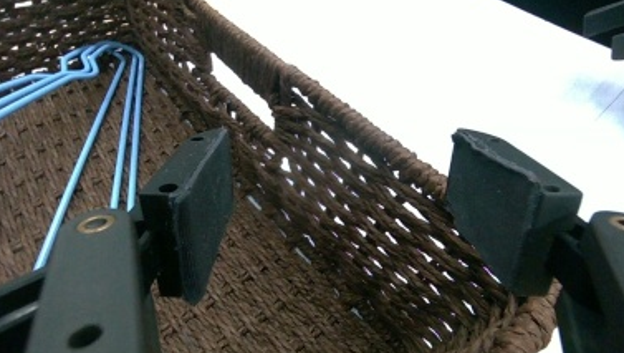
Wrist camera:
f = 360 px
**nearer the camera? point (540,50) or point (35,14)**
Point (35,14)

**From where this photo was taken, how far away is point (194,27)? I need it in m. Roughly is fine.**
0.23 meters

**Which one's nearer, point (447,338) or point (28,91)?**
Point (447,338)

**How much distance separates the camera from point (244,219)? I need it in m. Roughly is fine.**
0.25 meters

